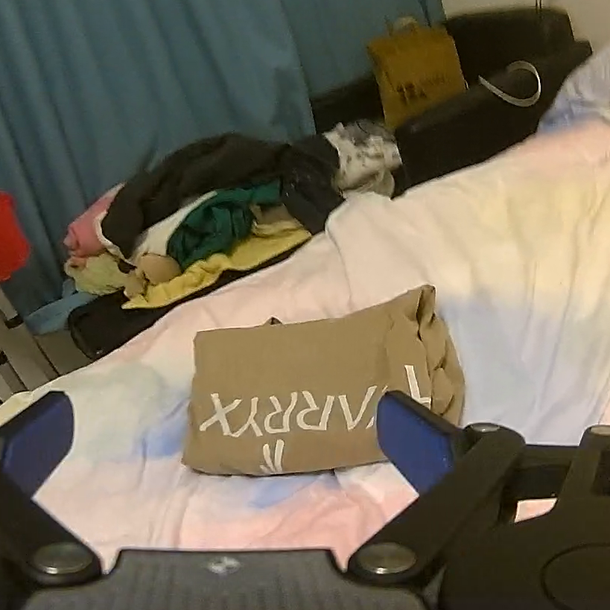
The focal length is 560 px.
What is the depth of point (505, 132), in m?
1.106
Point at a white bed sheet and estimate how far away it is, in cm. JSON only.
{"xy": [595, 281], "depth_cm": 44.5}
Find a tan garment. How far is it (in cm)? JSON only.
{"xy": [284, 398], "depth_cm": 46.8}
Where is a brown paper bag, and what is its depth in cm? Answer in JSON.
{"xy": [417, 65], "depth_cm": 147.6}
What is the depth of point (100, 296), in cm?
140.3
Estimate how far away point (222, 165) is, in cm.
128.2
